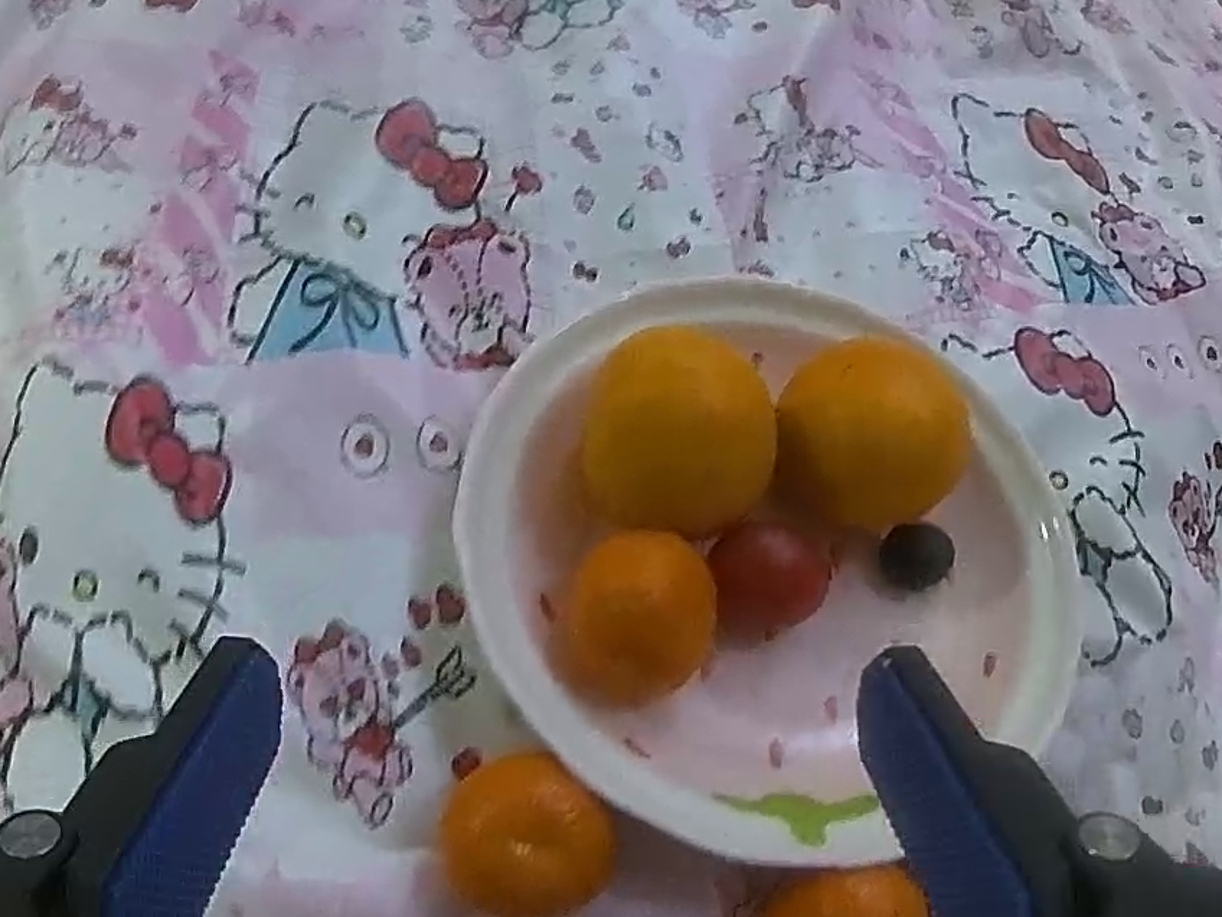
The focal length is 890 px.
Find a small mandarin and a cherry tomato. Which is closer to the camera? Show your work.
Small mandarin: pixel (640, 612), depth: about 21.7 cm
Cherry tomato: pixel (773, 578), depth: about 24.1 cm
Comparison: 21.7 < 24.1
Closer: small mandarin
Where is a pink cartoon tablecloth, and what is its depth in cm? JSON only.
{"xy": [332, 104], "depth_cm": 33.9}
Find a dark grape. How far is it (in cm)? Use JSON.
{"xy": [915, 555], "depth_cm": 26.7}
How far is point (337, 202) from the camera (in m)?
0.307
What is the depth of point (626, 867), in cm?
21.2
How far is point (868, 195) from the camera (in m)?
0.355
